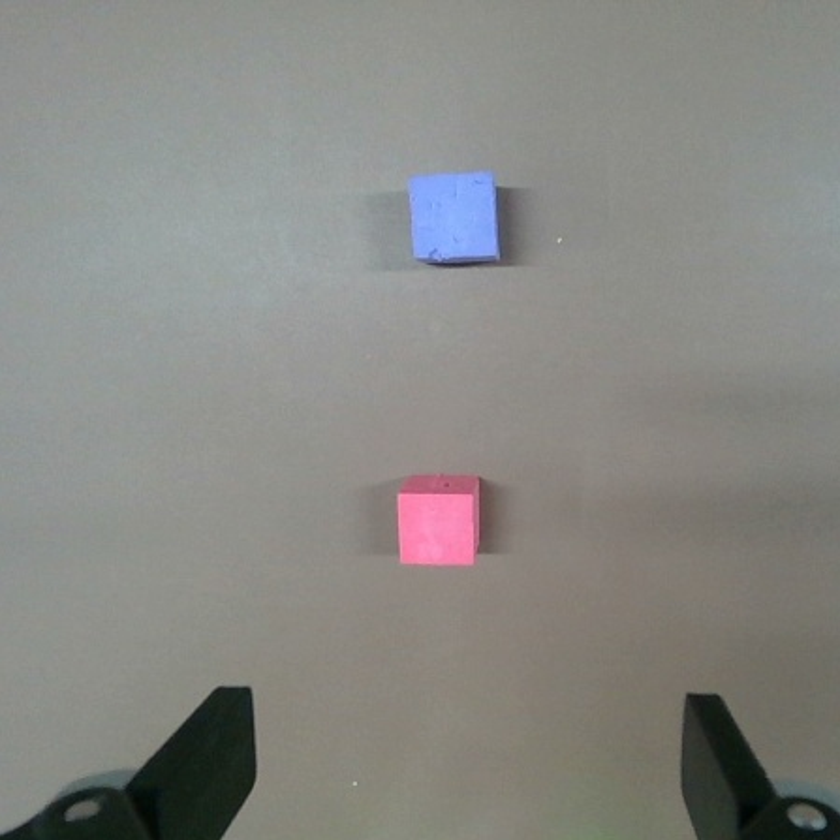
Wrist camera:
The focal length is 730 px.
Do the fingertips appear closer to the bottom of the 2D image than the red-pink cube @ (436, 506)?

Yes.

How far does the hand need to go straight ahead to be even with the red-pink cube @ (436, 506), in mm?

Roughly 412 millimetres.

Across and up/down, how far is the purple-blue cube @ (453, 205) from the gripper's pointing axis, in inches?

The gripper should go 1.4 inches left and 8.4 inches up.

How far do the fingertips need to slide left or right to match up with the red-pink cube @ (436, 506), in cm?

From here, 5.2 centimetres left.

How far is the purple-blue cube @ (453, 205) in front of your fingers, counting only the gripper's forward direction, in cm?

Something like 38.4 centimetres.

